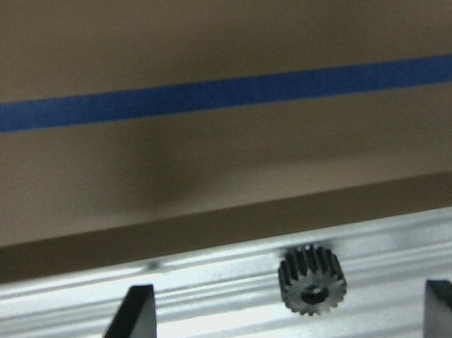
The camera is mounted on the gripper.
Question: To point the jaws dead-on at the small black toothed gear, how much should they move horizontally and vertically in the gripper's frame, in cm?
Answer: Right by 0.8 cm, up by 1.0 cm.

